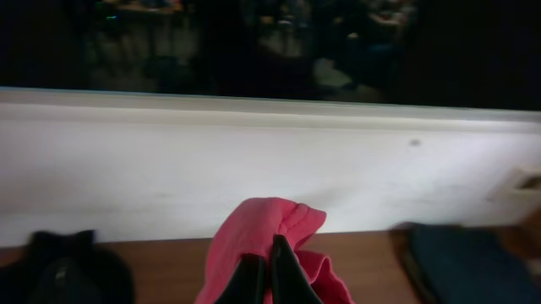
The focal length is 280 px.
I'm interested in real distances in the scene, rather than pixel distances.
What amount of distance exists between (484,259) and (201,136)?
2.559 feet

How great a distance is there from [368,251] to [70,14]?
82.6 centimetres

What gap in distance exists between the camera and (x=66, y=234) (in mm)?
632

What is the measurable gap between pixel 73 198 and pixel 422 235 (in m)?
0.852

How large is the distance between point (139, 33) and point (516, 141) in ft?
2.710

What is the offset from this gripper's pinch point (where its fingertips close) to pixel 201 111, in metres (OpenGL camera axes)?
(-0.121, 0.105, -0.387)

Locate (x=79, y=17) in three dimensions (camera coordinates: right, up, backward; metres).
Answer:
(-0.303, 0.213, -0.428)

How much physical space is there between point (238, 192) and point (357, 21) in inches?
16.33

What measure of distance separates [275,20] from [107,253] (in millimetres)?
634

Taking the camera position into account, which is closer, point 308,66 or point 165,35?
point 165,35

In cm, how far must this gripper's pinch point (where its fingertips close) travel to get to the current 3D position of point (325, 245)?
70.5

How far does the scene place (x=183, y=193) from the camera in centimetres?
60.0

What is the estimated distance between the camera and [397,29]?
48.1 centimetres

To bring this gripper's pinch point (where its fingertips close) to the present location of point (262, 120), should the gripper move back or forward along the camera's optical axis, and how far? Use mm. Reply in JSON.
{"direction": "forward", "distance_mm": 414}

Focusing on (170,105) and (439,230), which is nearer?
(170,105)

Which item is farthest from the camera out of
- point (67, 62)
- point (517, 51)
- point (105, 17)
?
point (517, 51)

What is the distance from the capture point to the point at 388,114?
0.555m

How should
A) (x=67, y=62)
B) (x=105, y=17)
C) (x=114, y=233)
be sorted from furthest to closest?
1. (x=114, y=233)
2. (x=67, y=62)
3. (x=105, y=17)

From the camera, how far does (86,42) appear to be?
44.8cm

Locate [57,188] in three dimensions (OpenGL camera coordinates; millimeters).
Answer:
(-427, -72, -542)

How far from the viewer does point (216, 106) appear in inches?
19.40

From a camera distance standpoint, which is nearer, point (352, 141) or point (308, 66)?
point (308, 66)

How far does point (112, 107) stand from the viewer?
1.498 ft

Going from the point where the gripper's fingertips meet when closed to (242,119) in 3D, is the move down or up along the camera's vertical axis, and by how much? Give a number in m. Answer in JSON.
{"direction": "up", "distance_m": 0.094}

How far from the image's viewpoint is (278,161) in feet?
1.886

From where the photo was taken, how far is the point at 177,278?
2.070 ft

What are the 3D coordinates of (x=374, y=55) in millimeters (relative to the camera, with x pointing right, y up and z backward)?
(193, 181, -508)
